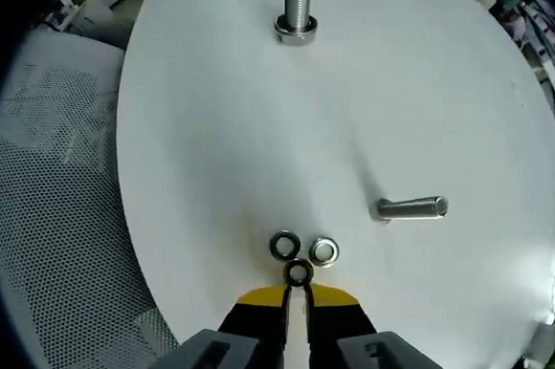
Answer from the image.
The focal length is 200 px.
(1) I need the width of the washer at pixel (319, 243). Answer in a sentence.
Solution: The span of the washer at pixel (319, 243) from edge to edge is 1.9 centimeters.
